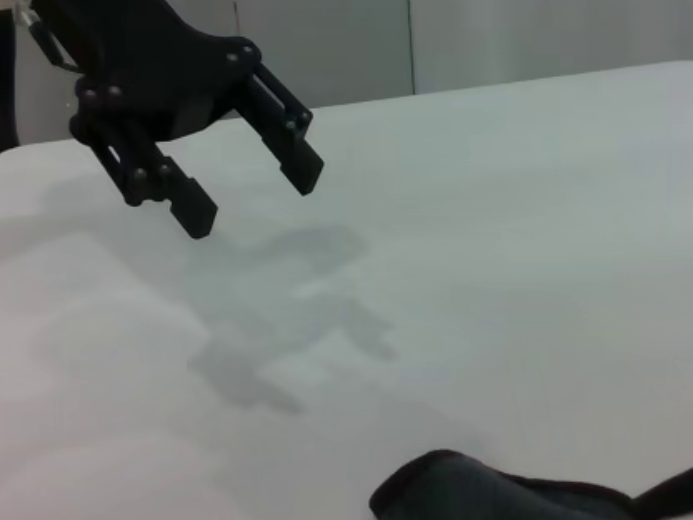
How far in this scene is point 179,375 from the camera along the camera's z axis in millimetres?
488

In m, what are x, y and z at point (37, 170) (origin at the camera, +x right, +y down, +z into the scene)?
(-0.214, -0.063, 0.720)

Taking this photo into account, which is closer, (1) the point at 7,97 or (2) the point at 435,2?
(1) the point at 7,97

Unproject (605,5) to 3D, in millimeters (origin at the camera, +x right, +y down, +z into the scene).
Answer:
(319, -313, 1219)

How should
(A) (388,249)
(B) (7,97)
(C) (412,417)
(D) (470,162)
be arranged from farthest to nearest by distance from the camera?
(B) (7,97) > (D) (470,162) > (A) (388,249) > (C) (412,417)

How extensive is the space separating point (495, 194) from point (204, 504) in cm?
30.7

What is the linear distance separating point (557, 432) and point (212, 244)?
0.849 ft

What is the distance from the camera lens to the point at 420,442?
1.404ft

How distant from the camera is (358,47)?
1.866 metres

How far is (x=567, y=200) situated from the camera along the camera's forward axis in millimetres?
620

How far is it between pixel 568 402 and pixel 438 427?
0.060 meters

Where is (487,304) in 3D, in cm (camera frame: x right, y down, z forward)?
(7.3, 2.3, 52.3)

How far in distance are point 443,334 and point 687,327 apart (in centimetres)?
12.0

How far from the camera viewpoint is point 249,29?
1832 millimetres

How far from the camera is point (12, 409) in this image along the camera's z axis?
1.555ft

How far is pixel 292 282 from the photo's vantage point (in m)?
0.557

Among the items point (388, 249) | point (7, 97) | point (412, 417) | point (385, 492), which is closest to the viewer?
point (385, 492)

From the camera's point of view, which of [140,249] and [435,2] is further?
[435,2]

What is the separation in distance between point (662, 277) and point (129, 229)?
31.9 centimetres

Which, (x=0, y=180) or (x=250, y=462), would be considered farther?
(x=0, y=180)

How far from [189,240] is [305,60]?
1.305m

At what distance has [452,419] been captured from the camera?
44.0cm

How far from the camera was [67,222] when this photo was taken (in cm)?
64.4
